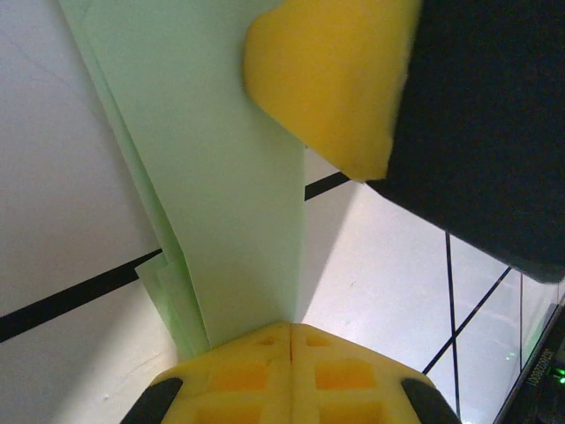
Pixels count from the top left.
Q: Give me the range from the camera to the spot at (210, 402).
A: That's 5.9 centimeters.
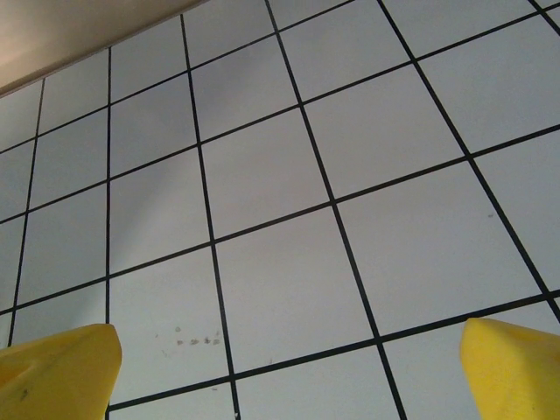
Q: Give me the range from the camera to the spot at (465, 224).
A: That's 22.6 centimeters.
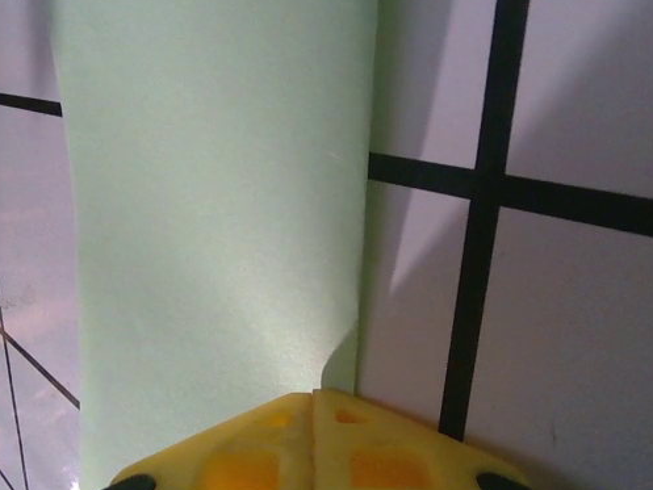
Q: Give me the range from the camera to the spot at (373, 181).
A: That's 7.7 centimeters.
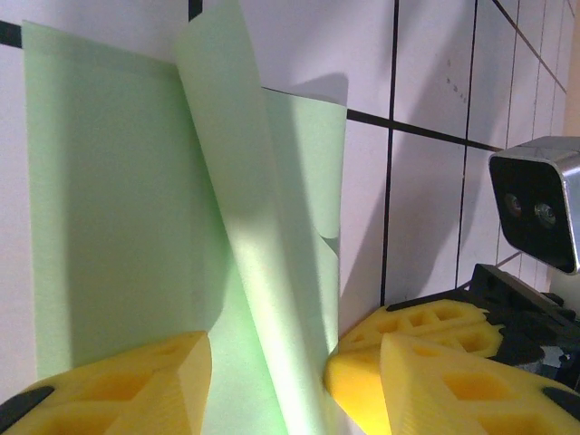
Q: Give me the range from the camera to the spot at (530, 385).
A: That's 6.5 centimeters.
